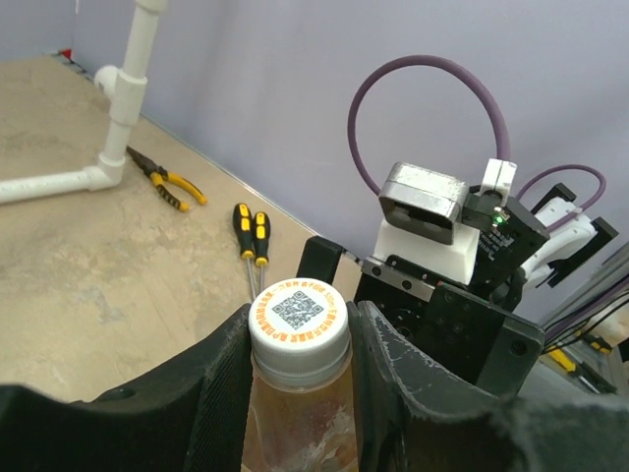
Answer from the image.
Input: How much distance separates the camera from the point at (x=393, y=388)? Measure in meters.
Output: 0.075 meters
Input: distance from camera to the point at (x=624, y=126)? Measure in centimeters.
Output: 55.6 centimeters
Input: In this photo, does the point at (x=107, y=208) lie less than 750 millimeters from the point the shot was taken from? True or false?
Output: true
